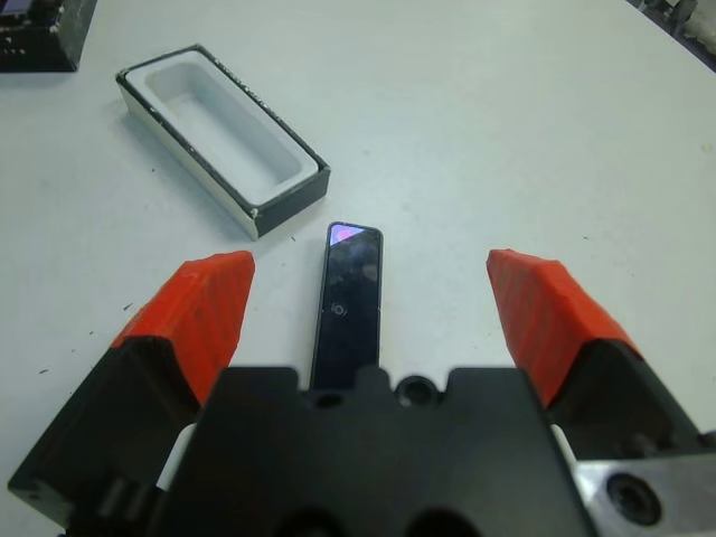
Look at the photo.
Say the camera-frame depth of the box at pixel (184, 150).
15.2 cm
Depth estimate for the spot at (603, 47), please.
32.1 cm
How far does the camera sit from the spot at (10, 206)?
14.1 cm
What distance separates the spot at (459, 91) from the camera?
24.1 cm
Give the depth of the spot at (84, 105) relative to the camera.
16.8 cm
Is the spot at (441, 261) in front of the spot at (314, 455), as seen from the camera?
no
